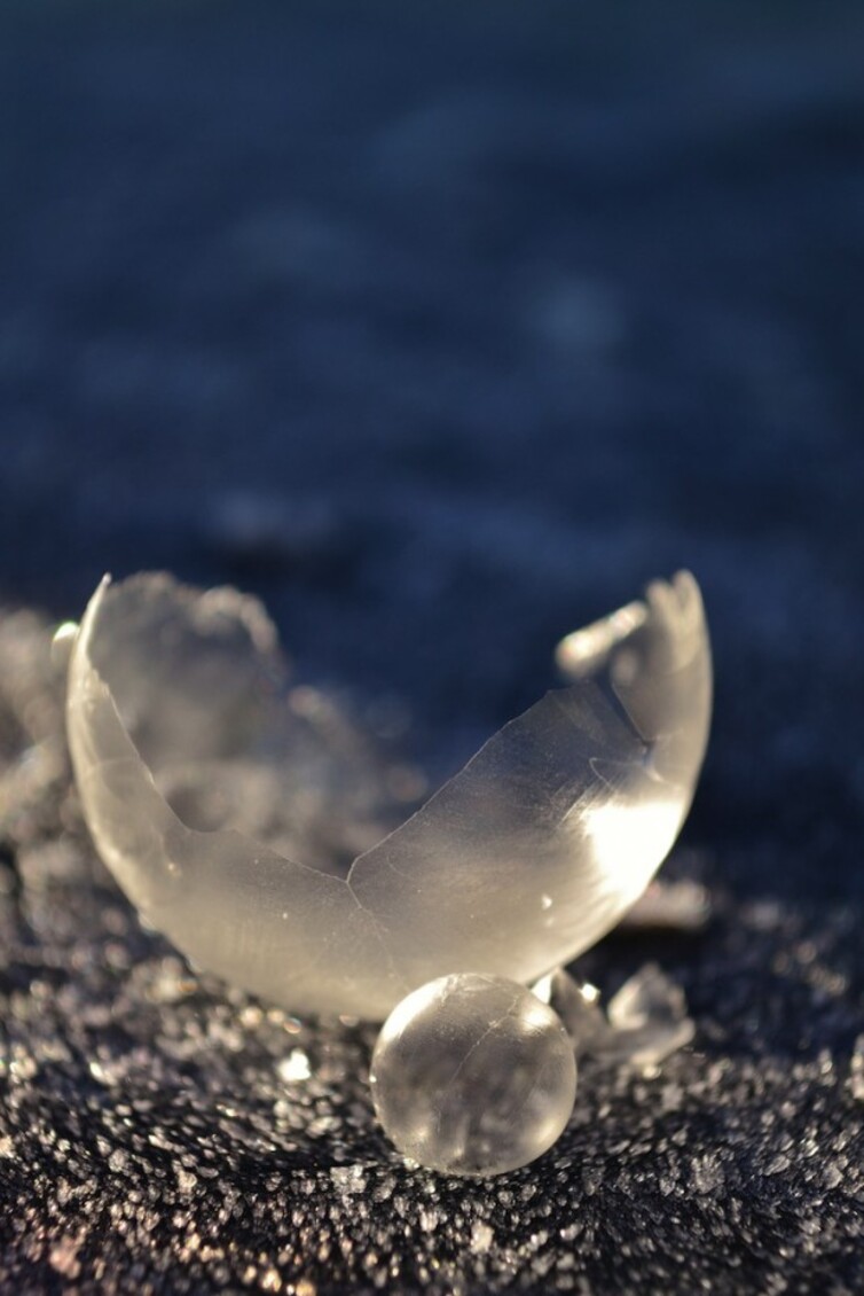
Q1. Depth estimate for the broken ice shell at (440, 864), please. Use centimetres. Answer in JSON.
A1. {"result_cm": 17.9}

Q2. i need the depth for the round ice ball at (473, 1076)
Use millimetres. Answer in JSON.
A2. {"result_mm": 173}

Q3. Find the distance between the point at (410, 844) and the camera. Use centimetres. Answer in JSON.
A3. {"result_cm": 17.8}

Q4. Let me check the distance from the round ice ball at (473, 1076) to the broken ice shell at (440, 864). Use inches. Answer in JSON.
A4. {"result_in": 0.6}

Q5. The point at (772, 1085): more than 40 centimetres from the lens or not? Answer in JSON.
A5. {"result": false}

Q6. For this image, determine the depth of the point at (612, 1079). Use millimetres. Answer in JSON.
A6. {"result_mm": 194}

